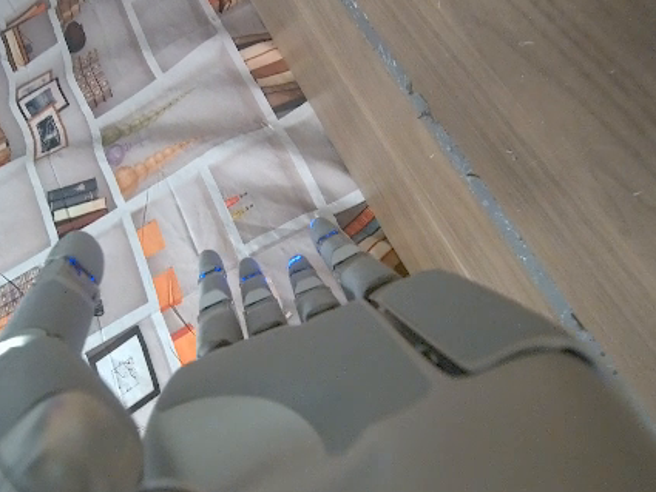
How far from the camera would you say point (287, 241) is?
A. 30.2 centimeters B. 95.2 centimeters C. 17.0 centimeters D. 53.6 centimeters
D.

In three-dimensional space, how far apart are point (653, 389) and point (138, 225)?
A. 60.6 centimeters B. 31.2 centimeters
A.

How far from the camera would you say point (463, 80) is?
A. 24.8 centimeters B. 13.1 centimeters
A.

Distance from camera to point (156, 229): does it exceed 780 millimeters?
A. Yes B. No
B.

